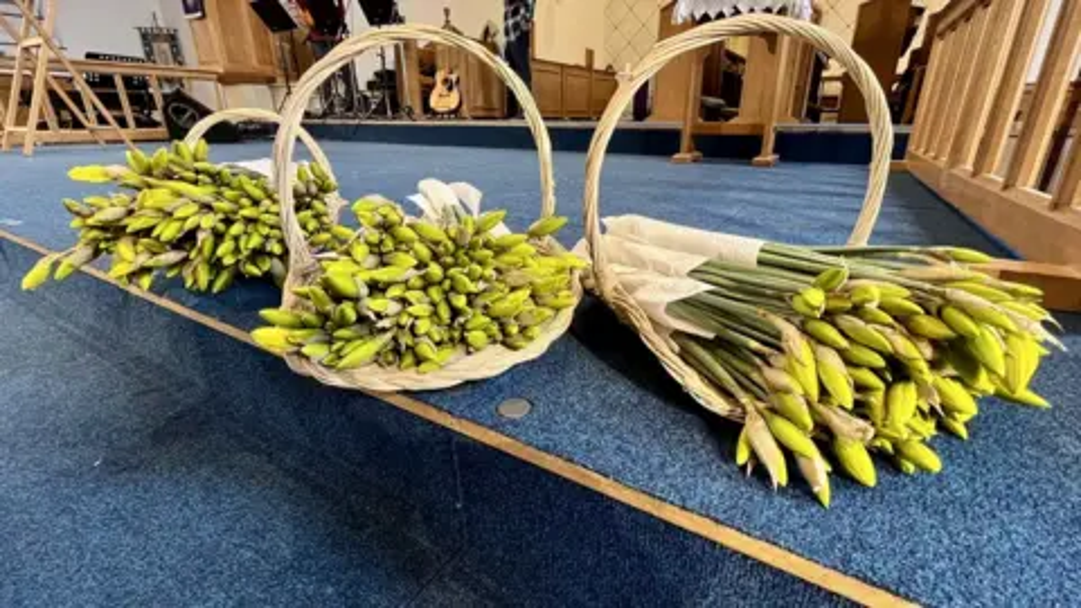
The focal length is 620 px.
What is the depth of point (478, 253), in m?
0.56
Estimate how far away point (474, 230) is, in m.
0.56
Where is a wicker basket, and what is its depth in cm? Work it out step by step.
Position in the image: (620, 106)
Edge pixels: (629, 323), (814, 25)
Span in pixels = sqrt((814 - 629)^2 + (323 - 25)^2) = 351 px
Actual span ≈ 31.4 cm
Depth = focal length * actual span / span in pixels = 620 * 31.4 / 351 = 55.5 cm
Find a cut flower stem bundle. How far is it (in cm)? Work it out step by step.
Position in the image: (847, 350)
Edge pixels: (631, 291), (1037, 368)
Span in pixels = sqrt((1037 - 631)^2 + (368 - 291)^2) = 413 px
Actual span ≈ 31.3 cm
Depth = focal length * actual span / span in pixels = 620 * 31.3 / 413 = 47.0 cm
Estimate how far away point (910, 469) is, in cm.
47.2
